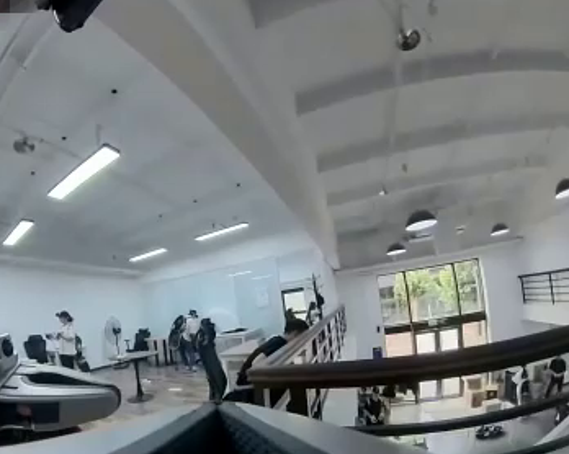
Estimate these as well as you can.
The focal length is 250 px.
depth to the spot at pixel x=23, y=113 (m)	1.9
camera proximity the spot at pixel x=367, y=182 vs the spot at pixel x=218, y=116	spot at pixel x=218, y=116
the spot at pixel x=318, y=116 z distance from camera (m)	3.8
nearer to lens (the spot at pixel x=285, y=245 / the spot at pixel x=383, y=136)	spot at pixel x=383, y=136
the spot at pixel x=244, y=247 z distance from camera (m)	6.5
